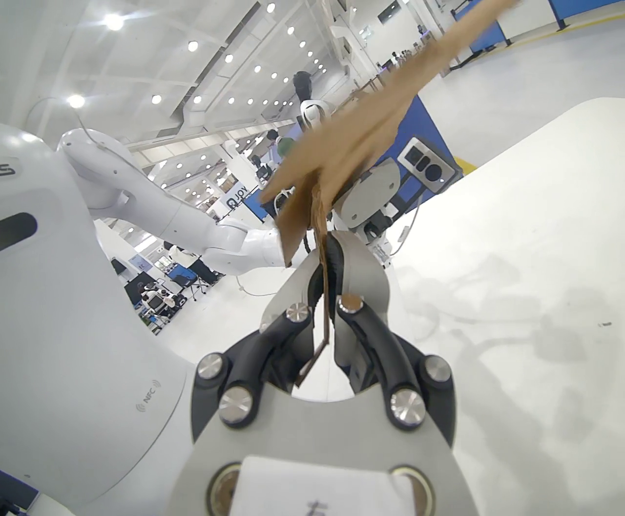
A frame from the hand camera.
Question: Let me check the distance from the spot at (556, 300) to the spot at (178, 364). Measure in metres. No need to be exact. Number only.
Answer: 0.52

Question: Is the spot at (216, 18) further away from the camera than the spot at (556, 300)?
Answer: yes

Question: Report the depth value at the spot at (433, 184). Measure in metres. No need to be exact. Number only.
Answer: 0.26

Question: Need to know how much deeper the spot at (178, 364) is than the spot at (558, 389). Measure in metres. No need to be exact. Number only.
Answer: 0.11

